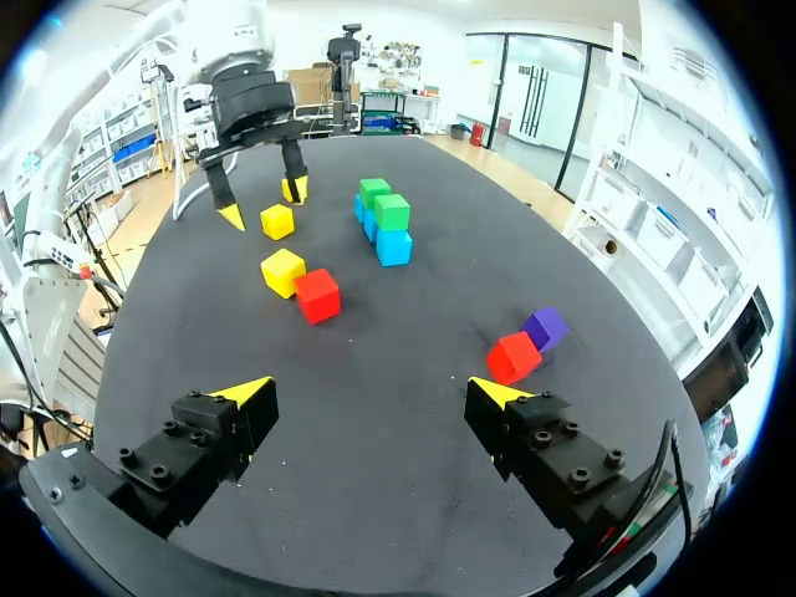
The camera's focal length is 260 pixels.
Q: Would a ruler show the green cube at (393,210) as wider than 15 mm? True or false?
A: true
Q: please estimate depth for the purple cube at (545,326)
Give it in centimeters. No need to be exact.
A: The camera is 19 cm from the purple cube at (545,326).
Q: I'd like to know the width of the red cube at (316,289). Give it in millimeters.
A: I'd put it at 34 mm.
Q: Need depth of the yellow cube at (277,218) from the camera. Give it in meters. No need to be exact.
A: Roughly 0.29 m from the viewpoint.
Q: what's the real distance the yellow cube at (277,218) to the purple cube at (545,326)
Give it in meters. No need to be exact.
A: Around 0.30 m, point to point.
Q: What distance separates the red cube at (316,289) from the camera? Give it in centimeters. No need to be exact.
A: Roughly 21 cm from the viewpoint.
